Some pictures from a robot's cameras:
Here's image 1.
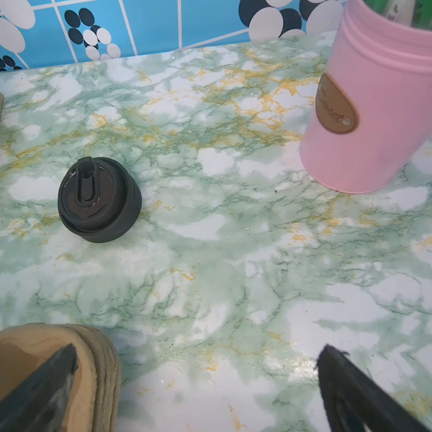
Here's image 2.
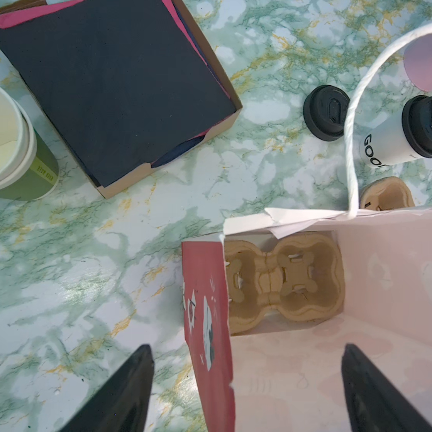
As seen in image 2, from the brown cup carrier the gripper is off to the left.
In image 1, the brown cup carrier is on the left.
